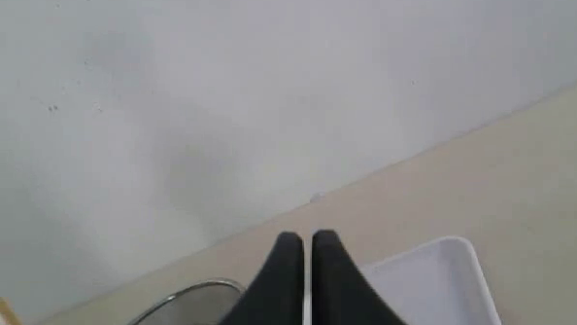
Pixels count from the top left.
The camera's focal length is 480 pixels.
The end effector points straight at the tray at (436, 303) after shifting 121 millimeters to the right and 225 millimeters down.
Looking through the camera, the tray at (436, 303) is about 439 millimeters away.
